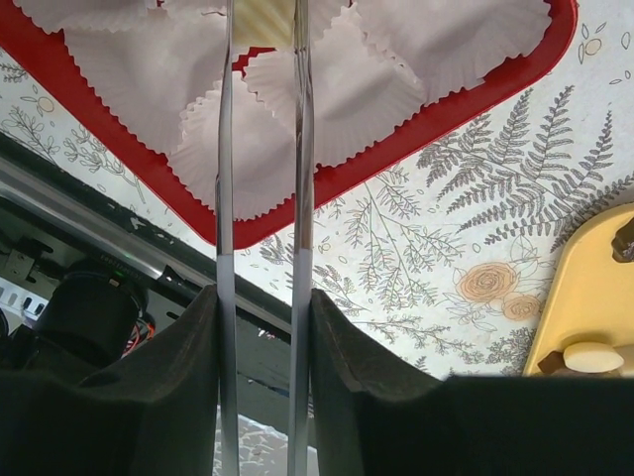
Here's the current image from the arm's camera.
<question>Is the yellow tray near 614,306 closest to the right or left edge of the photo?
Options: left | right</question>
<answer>right</answer>
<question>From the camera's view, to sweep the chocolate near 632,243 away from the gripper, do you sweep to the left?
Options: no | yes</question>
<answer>no</answer>
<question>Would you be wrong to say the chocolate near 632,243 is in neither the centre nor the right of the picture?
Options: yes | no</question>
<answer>yes</answer>
